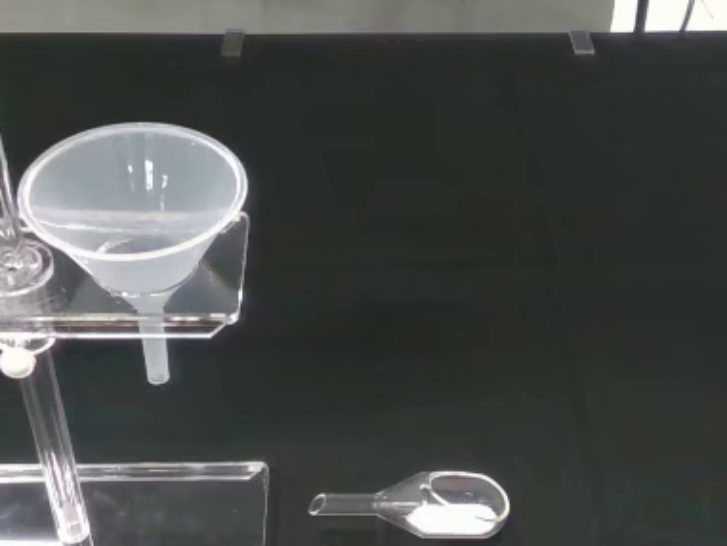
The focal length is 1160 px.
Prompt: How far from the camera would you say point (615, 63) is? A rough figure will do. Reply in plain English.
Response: 40 inches from the camera.

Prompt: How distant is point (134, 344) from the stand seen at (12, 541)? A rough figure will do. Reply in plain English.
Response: About 6 inches, straight-line.

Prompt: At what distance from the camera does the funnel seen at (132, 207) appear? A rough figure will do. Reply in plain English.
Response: It's roughly 20 inches from the lens.

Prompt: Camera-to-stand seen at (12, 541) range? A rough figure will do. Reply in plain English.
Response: The stand seen at (12, 541) sits about 24 inches away.

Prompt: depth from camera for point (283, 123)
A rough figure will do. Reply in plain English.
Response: About 37 inches.

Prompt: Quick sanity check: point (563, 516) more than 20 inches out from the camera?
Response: yes

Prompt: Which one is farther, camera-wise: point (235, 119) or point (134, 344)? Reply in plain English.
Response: Point (235, 119) is the farther one.

